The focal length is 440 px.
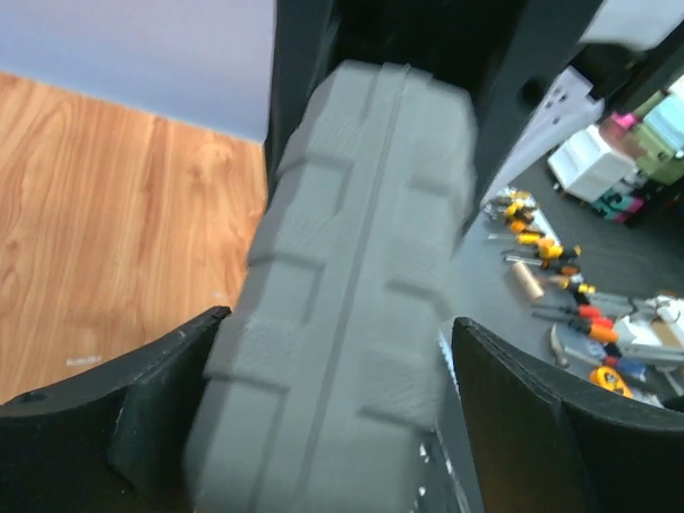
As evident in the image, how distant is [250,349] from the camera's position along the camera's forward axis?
82 millimetres

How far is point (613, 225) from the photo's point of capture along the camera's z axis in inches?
137.65

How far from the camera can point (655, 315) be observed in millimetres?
927

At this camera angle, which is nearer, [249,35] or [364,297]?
[364,297]

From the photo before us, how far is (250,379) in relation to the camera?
0.262 feet

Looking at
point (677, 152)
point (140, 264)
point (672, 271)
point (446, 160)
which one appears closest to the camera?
point (446, 160)

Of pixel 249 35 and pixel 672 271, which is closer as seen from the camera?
pixel 249 35

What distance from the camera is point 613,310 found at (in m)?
0.85

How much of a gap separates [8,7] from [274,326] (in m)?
0.69

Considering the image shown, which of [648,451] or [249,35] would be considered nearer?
[648,451]

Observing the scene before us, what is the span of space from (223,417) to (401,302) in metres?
0.04

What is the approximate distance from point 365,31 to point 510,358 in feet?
0.40

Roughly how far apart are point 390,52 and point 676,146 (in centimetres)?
395.0

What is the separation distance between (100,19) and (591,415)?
700 mm

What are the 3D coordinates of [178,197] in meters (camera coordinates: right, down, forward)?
(-0.201, -0.072, 0.543)

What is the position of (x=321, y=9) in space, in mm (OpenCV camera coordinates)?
(-6, -72, 130)

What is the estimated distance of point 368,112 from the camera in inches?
4.27

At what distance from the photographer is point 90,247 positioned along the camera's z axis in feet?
1.46

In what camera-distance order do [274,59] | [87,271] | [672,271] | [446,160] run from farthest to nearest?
[672,271]
[87,271]
[274,59]
[446,160]

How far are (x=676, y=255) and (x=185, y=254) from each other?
4.45 meters

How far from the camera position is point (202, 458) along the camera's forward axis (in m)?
0.08

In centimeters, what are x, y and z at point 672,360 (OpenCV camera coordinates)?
(63.9, 20.2, 84.3)

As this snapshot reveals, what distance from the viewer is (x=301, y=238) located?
9.2 centimetres
